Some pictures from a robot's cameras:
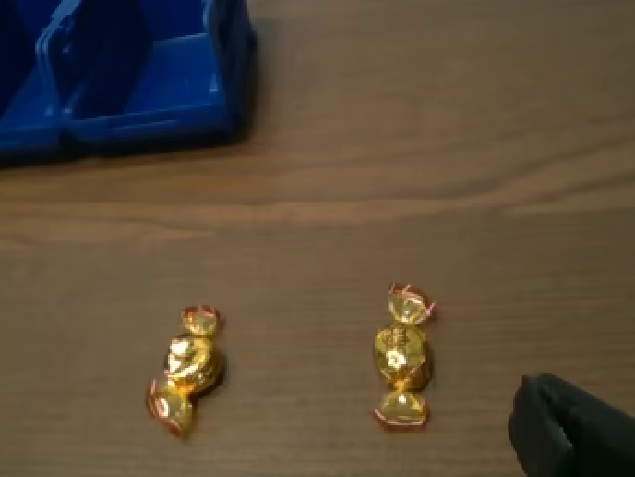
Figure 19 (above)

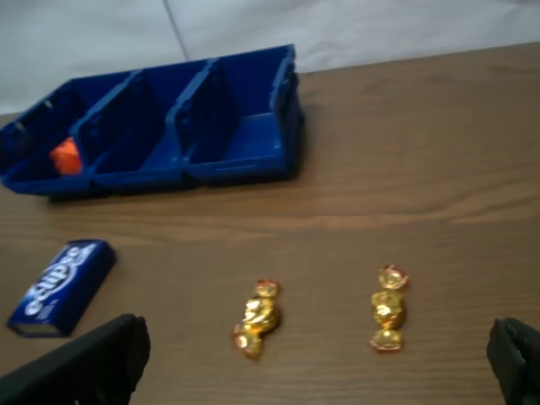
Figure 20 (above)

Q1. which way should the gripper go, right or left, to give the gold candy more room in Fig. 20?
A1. Left.

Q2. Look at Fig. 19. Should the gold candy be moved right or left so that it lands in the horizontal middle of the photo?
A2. Right.

